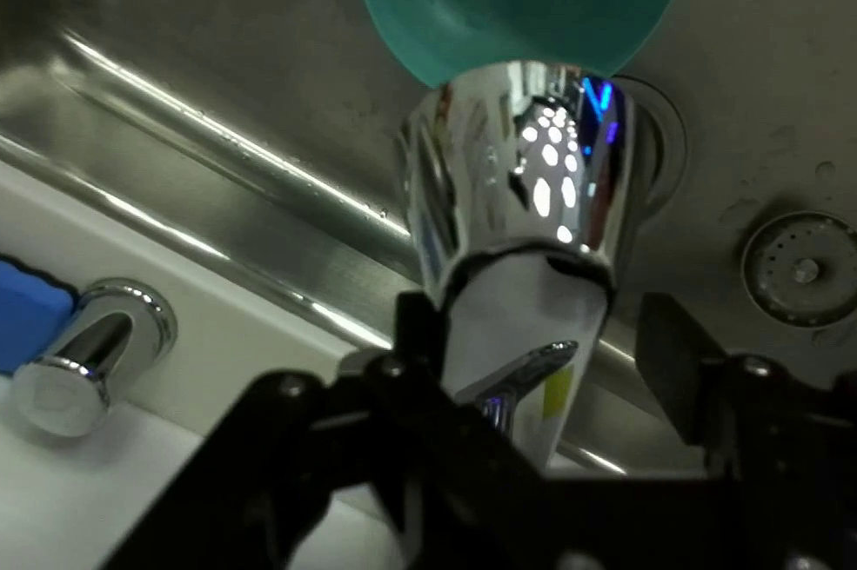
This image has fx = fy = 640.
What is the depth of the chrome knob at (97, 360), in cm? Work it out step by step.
Actual span ≈ 4.0 cm
Endpoints: (64, 329), (126, 388)
Span in the image = sqrt((126 - 64)^2 + (388 - 329)^2) = 86 px
Distance from the camera = focal length * actual span / span in the image = 640 * 4.0 / 86 = 29.8 cm
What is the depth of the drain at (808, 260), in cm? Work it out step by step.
Actual span ≈ 8.0 cm
Endpoints: (808, 211), (808, 327)
Span in the image = 327 - 211 = 116 px
Distance from the camera = focal length * actual span / span in the image = 640 * 8.0 / 116 = 44.1 cm
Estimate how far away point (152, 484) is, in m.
0.336
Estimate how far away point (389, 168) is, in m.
0.454
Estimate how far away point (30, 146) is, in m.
0.330
